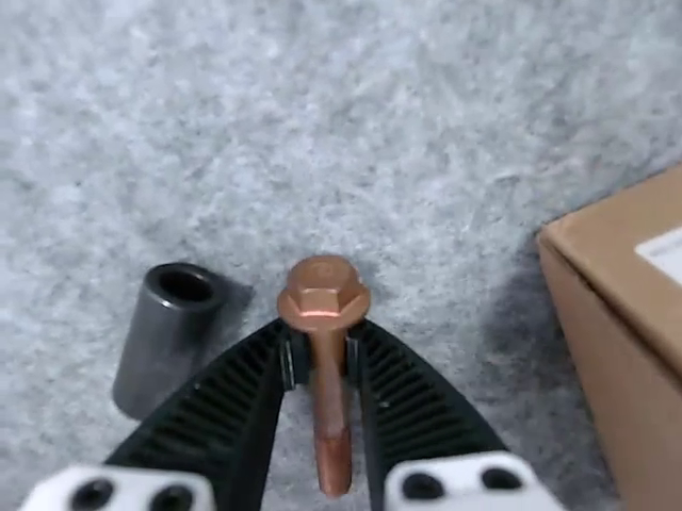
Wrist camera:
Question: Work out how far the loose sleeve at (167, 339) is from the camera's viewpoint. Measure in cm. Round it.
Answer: 11 centimetres

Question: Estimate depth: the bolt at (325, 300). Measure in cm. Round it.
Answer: 11 centimetres

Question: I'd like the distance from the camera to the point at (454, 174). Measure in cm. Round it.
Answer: 11 centimetres

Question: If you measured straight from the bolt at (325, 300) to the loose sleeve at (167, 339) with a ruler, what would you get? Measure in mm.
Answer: 38 millimetres

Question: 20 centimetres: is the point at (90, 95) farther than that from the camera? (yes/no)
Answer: no

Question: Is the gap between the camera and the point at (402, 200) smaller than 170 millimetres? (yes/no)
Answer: yes

